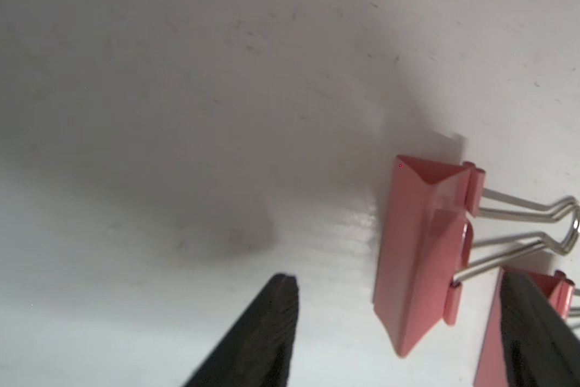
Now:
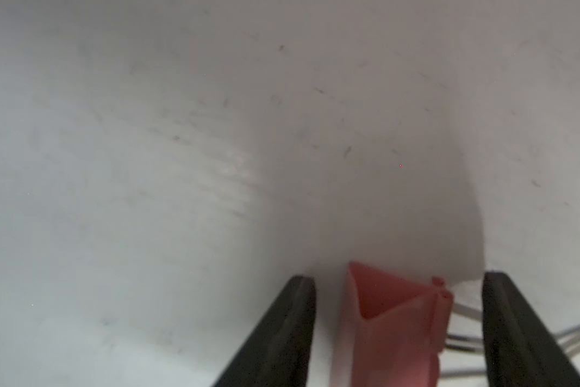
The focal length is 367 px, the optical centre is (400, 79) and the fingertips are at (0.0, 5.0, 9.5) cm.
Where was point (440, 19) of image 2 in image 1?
out of view
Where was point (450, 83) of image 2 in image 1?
[477, 1]
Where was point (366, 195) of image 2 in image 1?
[411, 96]
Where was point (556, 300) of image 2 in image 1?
[548, 177]
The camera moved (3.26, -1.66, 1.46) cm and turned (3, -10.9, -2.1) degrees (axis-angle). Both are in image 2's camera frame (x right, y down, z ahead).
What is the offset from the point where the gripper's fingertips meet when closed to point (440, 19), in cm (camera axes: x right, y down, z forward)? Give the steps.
Same point in image 1: out of view, so can't triangulate
Depth by eye ≈ 8.9 cm
Right of the camera = (x − centre x) × depth ÷ focal length = (440 − 400) × 8.9 ÷ 367 = 1.0 cm
Down from the camera = (y − centre y) × depth ÷ focal length = (19 − 79) × 8.9 ÷ 367 = -1.5 cm
Offset = (right, down, depth) − fingertips = (1.0, -1.5, 8.9) − (0.0, 5.0, 9.5) = (1.0, -6.5, -0.6) cm
Between the fingers? no
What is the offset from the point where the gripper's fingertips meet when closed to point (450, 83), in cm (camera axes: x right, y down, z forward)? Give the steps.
Same point in image 1: (477, 1)
Lens distortion: small
Corrected for the turn = (477, 1) rotated by (-3, 10.9, 2.1) degrees = (555, 21)
Disparity in x = 555 − 450 = 105 px
Pixels from centre = 555 − 400 = 155 px
Depth = (focal length × move right − pixels from centre × move ahead) ÷ disparity = (367 × 3.26 − 155 × 1.46) ÷ 105 = (1196.42 − 226.3) ÷ 105 = 970.12 ÷ 105 = 9.2 cm
Right of the camera = (x − centre x) × depth ÷ focal length = (450 − 400) × 9.2 ÷ 367 = 1.3 cm
Down from the camera = (y − centre y) × depth ÷ focal length = (83 − 79) × 9.2 ÷ 367 = 0.1 cm
Offset = (right, down, depth) − fingertips = (1.3, 0.1, 9.2) − (0.0, 5.0, 9.5) = (1.3, -4.9, -0.3) cm
Between the fingers? no
